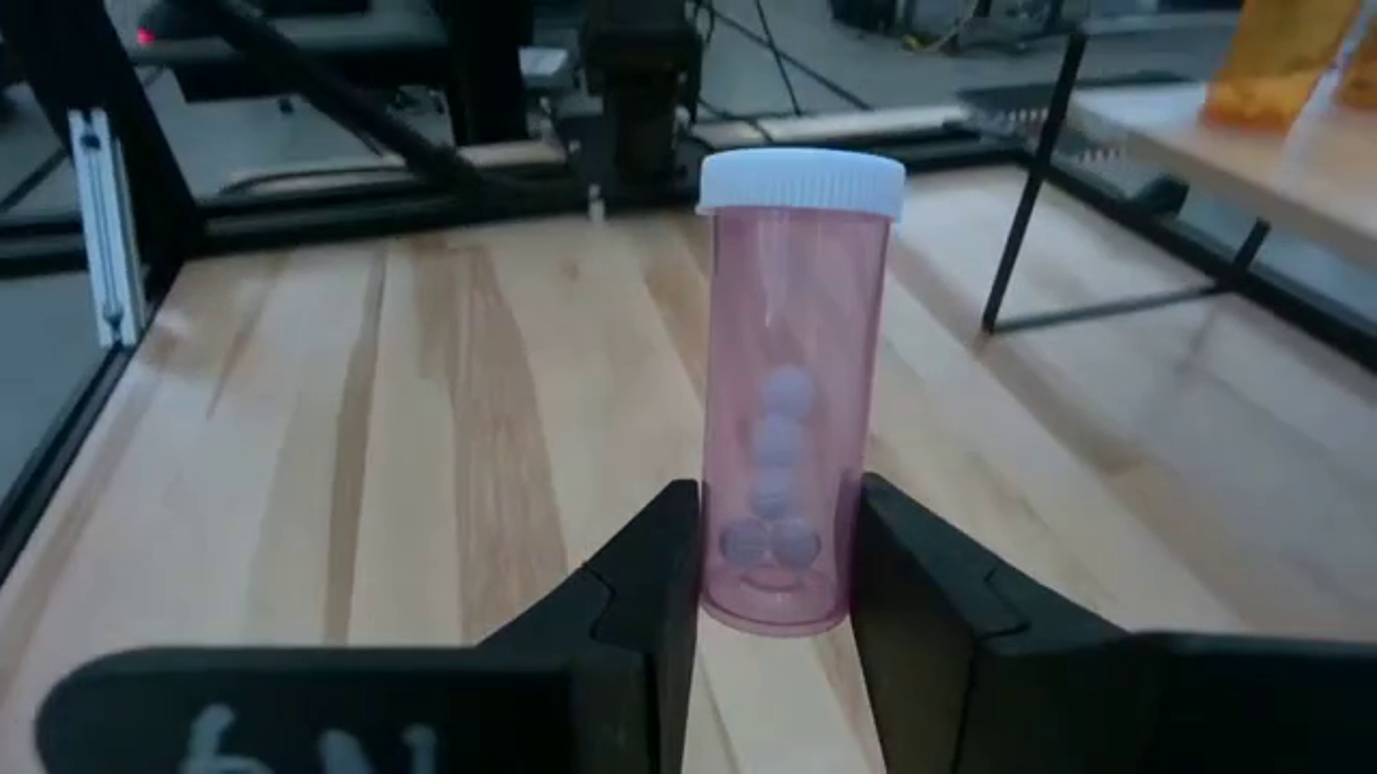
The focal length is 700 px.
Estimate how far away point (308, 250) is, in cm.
52.7
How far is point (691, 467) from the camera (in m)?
0.353
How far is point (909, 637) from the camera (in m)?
0.077
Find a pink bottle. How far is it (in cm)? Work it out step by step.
Position in the image: (801, 203)
Edge pixels: (753, 631), (806, 150)
Size in the image = sqrt((806 - 753)^2 + (631 - 150)^2) = 484 px
True size: about 6.2 cm
Distance = focal length * true size / size in the image = 700 * 6.2 / 484 = 9.0 cm
